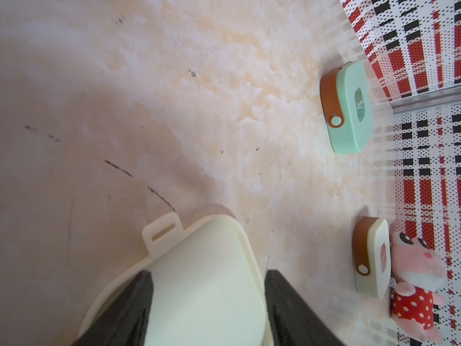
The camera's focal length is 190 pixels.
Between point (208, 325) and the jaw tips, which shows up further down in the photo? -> In the photo, point (208, 325) appears further down.
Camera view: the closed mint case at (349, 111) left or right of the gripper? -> Right!
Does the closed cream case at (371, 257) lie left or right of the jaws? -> Should be right.
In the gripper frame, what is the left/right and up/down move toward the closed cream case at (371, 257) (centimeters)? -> Shift 24.1cm right and 14.7cm down.
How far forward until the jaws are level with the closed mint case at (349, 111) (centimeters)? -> The closed mint case at (349, 111): 17.7cm.
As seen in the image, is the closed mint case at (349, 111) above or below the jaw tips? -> In the image, the closed mint case at (349, 111) is above the jaw tips.
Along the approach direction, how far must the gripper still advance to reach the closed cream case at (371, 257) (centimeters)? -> 13.9cm from the fingertips.
